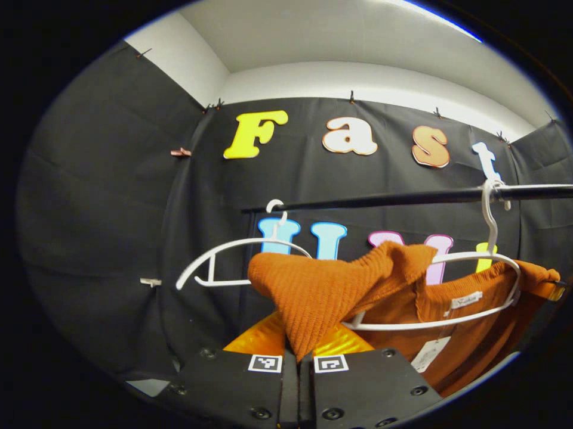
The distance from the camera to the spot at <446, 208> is 21.6 inches.
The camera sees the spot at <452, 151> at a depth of 22.9 inches.
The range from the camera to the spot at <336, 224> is 25.1 inches.
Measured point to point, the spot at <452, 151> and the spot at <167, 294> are 60.5 inches apart.
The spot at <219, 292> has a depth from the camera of 28.3 inches.
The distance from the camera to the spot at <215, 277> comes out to 28.8 inches.
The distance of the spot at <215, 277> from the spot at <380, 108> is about 47.6 inches.
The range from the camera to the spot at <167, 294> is 27.6 inches.
